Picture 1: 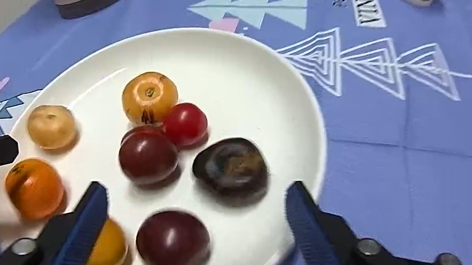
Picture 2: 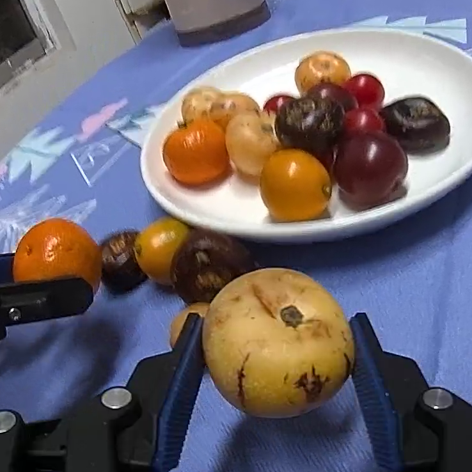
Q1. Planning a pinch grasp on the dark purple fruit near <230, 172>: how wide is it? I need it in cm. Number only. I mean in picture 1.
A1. 4.2

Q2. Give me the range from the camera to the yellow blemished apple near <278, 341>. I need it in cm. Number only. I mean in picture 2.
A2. 9.6

